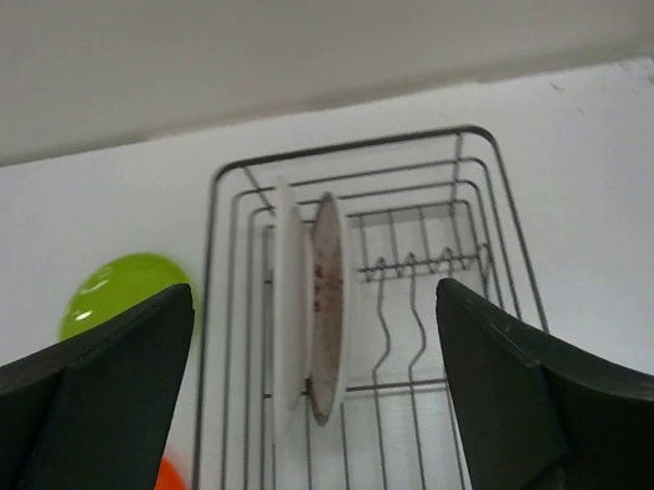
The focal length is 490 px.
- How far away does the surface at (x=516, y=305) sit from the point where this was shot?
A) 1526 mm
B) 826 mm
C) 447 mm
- C
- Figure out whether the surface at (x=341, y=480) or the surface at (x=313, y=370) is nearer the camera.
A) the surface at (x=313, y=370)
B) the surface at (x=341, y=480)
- A
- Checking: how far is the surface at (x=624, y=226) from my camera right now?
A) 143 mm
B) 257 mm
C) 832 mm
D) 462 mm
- D
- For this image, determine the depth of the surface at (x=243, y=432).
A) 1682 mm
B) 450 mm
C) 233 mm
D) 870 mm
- B
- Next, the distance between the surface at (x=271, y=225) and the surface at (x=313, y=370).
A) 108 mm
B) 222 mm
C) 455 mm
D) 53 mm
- B
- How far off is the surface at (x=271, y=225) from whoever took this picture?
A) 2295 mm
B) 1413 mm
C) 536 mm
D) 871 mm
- C
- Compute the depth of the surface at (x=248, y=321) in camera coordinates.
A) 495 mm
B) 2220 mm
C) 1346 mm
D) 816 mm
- A
